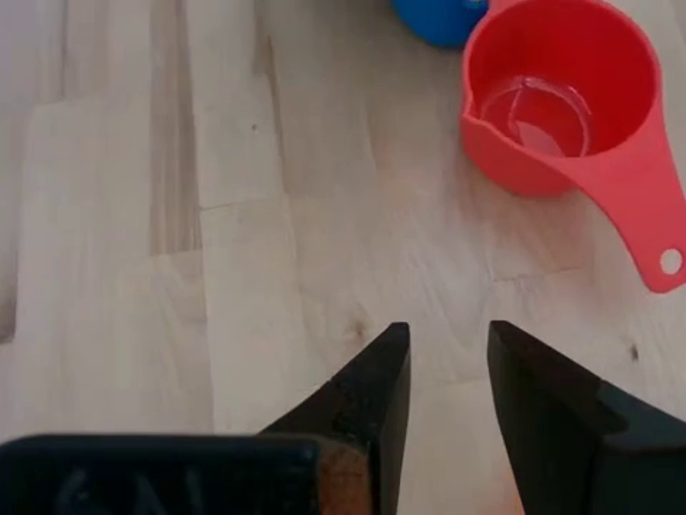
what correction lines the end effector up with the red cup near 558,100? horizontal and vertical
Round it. Right: 7 centimetres, up: 5 centimetres
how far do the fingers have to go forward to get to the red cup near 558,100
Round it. About 16 centimetres
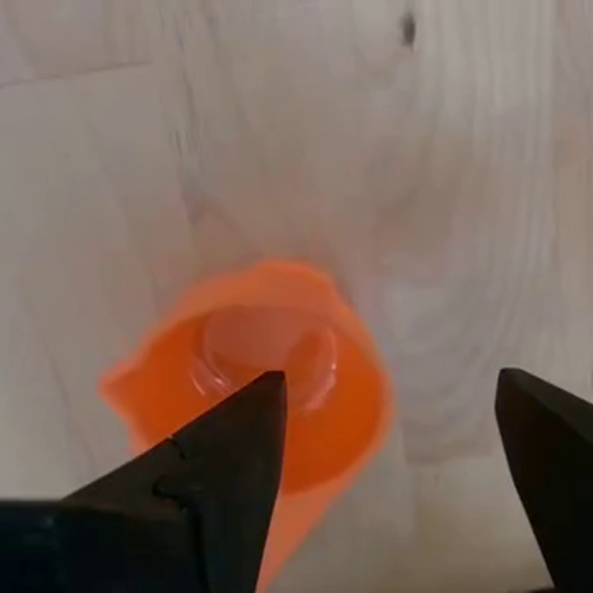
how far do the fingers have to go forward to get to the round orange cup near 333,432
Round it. About 2 centimetres
